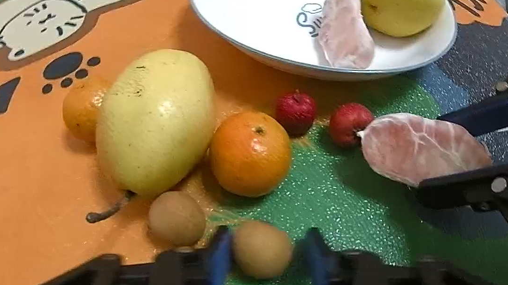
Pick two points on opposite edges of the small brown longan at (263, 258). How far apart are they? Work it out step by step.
Physical size ≈ 2.7 cm
Edges: (260, 220), (265, 280)
Size in pixels = sqrt((265 - 260)^2 + (280 - 220)^2) = 60 px
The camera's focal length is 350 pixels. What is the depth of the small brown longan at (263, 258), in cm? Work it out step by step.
Distance = focal length * physical size / size in pixels = 350 * 2.7 / 60 = 15.8 cm
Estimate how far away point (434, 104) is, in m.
0.227
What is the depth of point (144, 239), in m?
0.168
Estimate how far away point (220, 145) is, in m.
0.164
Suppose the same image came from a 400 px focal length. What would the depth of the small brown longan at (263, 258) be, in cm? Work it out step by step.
Distance = focal length * physical size / size in pixels = 400 * 2.7 / 60 = 18.0 cm
